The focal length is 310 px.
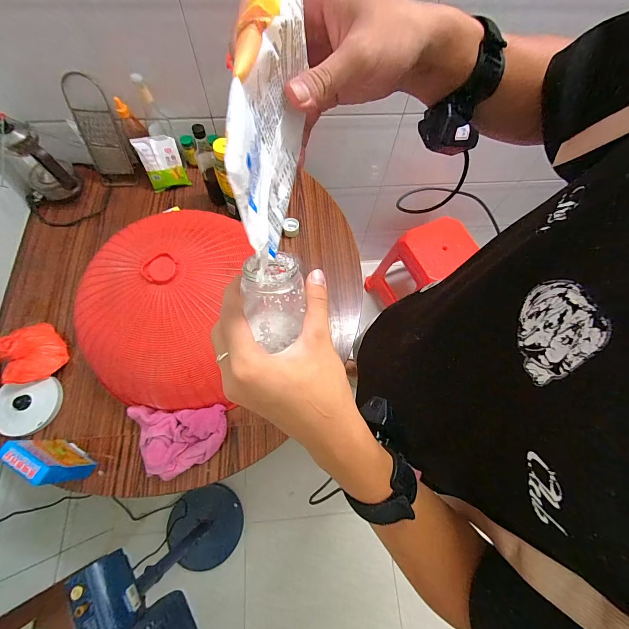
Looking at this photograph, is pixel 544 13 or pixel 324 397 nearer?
pixel 324 397

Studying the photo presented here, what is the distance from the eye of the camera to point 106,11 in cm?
73.6

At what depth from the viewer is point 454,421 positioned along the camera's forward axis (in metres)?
0.468

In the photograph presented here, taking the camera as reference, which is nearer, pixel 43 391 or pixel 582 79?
pixel 582 79

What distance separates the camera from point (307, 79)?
21.1 cm

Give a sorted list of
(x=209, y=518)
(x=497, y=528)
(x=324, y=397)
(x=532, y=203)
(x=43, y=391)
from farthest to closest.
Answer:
(x=532, y=203)
(x=209, y=518)
(x=43, y=391)
(x=497, y=528)
(x=324, y=397)

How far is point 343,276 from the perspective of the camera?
3.266 feet

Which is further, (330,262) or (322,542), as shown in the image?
(322,542)

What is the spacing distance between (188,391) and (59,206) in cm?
83.9

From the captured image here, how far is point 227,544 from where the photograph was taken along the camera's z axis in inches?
51.91

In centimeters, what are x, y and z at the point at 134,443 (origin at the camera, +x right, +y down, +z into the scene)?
(-44.6, 31.8, 75.7)

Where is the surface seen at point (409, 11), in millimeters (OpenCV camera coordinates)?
(67, -213, 216)

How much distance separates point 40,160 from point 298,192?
768 mm

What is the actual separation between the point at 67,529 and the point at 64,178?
3.937 ft

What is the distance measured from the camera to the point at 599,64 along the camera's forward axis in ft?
0.893

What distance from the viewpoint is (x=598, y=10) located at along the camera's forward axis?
34.11 inches

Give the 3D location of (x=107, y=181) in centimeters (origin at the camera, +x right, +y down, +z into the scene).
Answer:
(-73.2, -47.3, 108.5)

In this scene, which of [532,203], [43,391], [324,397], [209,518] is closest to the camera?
[324,397]

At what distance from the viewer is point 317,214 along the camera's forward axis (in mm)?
1075

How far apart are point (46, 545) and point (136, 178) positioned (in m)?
1.250

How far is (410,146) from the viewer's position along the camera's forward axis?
46.37 inches

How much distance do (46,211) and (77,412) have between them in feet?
2.220

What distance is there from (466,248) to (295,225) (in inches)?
32.78
